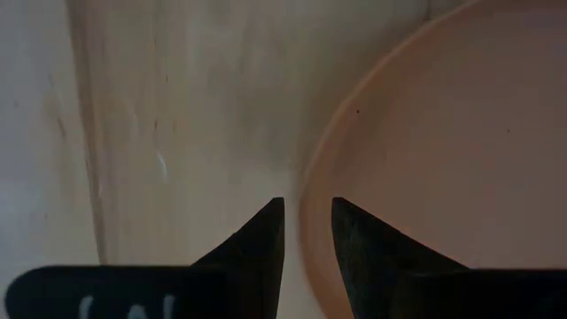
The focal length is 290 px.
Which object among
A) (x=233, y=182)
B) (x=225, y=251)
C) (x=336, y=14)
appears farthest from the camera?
(x=233, y=182)

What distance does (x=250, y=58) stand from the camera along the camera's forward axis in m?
0.114

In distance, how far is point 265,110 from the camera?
12.1cm

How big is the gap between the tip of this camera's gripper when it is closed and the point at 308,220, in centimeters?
3.1

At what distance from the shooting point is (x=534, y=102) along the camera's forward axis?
120 mm

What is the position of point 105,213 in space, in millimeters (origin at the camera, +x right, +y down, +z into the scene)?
(-86, 24, 137)

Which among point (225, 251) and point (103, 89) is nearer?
point (225, 251)

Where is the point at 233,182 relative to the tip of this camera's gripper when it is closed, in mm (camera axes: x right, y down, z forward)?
(-34, -9, 23)

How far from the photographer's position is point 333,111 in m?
0.122

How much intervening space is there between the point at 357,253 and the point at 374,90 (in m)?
0.070

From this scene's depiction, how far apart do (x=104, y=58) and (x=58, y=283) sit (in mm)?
107

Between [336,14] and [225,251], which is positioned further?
[336,14]

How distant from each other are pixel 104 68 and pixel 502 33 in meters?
0.158

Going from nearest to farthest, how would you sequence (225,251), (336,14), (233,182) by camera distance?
1. (225,251)
2. (336,14)
3. (233,182)

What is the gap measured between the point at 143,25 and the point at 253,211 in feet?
0.297

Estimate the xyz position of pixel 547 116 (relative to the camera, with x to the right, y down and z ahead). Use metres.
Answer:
(0.113, -0.020, 0.122)

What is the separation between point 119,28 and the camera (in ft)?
0.360

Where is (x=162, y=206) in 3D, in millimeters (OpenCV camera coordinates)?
(-59, 21, 136)

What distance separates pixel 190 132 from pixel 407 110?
93mm

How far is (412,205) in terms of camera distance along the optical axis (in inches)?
5.32

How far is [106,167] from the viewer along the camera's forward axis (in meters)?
0.129

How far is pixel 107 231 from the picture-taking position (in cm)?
14.0

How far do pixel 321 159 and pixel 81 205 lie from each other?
0.115 metres

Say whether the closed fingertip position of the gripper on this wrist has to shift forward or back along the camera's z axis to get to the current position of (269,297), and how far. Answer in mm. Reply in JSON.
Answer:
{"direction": "back", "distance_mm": 39}

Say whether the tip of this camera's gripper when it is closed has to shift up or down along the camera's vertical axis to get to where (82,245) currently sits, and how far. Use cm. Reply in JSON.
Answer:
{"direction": "down", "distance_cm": 2.3}

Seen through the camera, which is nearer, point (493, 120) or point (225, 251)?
point (225, 251)

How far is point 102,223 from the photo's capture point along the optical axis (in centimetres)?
13.9
